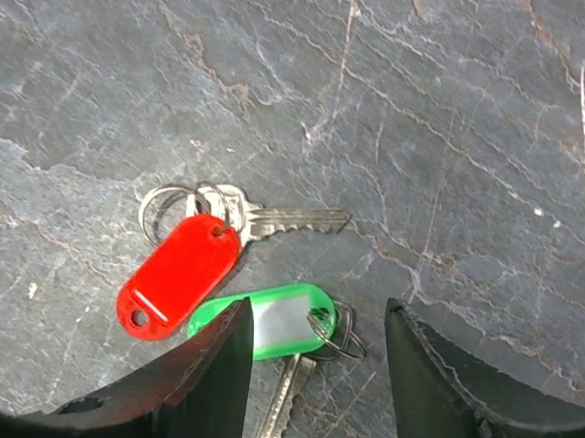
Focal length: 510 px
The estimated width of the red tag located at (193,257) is 0.9 inches.
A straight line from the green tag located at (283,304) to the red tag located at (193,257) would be 1.3 inches long.
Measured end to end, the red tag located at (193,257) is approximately 1.9 inches.
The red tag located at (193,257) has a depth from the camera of 6.4 inches.
